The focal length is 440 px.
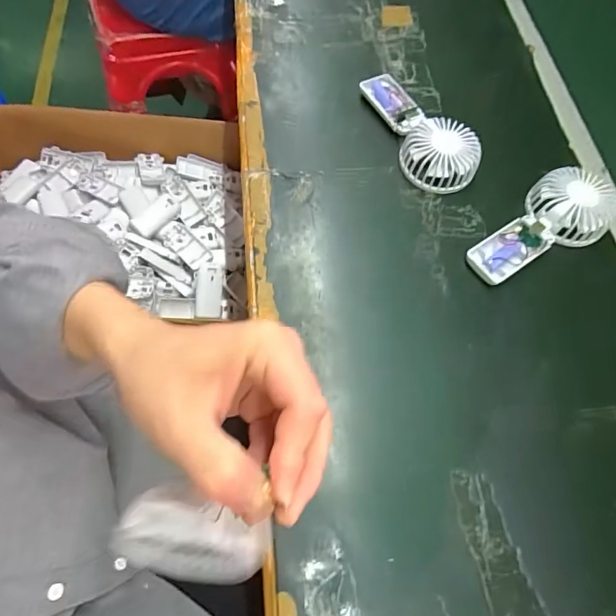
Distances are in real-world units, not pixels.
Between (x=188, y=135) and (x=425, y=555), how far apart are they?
2.536 ft

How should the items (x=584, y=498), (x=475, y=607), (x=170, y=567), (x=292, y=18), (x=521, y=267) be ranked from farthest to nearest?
1. (x=292, y=18)
2. (x=521, y=267)
3. (x=584, y=498)
4. (x=475, y=607)
5. (x=170, y=567)

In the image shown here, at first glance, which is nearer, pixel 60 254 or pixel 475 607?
pixel 60 254

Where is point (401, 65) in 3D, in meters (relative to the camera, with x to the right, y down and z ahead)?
(0.124, -0.321, 0.585)

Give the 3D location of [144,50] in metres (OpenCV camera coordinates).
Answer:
(-0.336, -0.530, 0.911)

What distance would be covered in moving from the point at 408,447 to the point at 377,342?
101mm

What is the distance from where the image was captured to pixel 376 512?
36.4 cm

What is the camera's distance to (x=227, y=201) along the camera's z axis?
803 mm

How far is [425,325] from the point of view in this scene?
0.437 m

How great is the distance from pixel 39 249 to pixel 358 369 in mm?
275

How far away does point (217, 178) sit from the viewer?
0.862m

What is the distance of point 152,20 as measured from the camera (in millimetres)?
886

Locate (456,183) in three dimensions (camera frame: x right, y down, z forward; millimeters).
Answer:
(167, -140, 498)

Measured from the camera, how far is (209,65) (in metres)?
0.993

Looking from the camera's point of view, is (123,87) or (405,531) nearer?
(405,531)

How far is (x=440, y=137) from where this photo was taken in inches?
19.52

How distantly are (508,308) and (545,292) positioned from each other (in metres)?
0.048

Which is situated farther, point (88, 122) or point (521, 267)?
point (88, 122)

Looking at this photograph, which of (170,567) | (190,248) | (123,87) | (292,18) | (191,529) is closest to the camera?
(191,529)

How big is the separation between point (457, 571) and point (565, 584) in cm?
8.6

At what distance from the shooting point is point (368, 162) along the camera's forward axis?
0.523 meters

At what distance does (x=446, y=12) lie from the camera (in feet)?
2.285

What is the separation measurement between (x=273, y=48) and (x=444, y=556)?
2.002 ft
